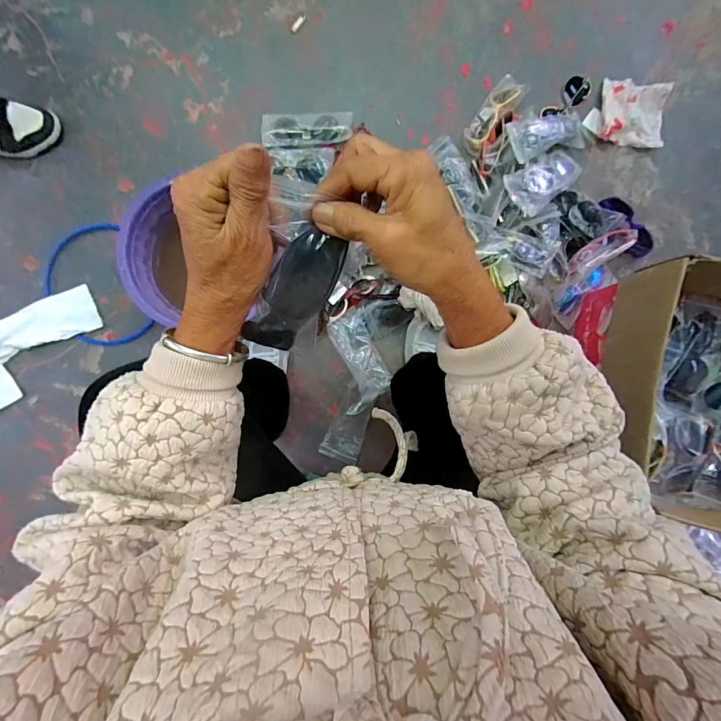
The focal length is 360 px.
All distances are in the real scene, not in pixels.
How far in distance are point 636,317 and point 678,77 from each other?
0.606m

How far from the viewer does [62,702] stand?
0.132m

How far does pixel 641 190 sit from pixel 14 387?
4.637ft

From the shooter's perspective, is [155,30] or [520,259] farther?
[155,30]

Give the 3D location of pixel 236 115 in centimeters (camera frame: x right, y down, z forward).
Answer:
(-27.0, -53.2, 78.7)

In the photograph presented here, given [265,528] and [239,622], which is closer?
[239,622]

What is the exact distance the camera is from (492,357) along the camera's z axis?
241 millimetres

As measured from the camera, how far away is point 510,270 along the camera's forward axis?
2.440 ft

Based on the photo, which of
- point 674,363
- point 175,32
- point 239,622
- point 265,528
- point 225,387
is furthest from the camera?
point 175,32

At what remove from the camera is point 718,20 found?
2.574ft

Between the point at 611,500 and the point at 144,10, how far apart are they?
1.205m

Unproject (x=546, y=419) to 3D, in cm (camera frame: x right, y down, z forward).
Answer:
(12.1, 3.9, 23.6)

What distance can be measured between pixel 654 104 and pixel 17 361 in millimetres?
1456

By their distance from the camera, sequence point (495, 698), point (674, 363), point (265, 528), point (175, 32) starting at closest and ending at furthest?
1. point (495, 698)
2. point (265, 528)
3. point (674, 363)
4. point (175, 32)

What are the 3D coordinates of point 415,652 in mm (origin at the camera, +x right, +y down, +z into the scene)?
(21, 110, 136)

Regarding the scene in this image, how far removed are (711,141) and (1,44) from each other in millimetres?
1572

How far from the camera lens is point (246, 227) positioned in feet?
0.674

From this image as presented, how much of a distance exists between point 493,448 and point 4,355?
3.193 feet

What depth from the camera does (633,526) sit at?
19.1cm

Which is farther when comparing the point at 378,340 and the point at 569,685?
the point at 378,340

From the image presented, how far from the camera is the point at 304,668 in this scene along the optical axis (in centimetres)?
13.0

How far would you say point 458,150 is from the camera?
742 millimetres

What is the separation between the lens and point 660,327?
53.3 cm
